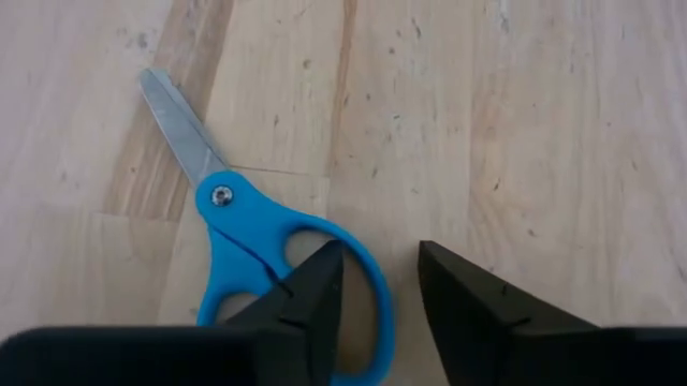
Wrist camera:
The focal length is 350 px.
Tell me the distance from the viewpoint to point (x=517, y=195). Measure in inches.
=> Looks like 4.2 inches.
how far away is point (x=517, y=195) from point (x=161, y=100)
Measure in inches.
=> About 4.4 inches apart.
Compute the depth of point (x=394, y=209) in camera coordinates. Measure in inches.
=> About 4.0 inches.
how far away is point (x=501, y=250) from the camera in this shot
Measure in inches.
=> The camera is 4.0 inches from point (x=501, y=250).
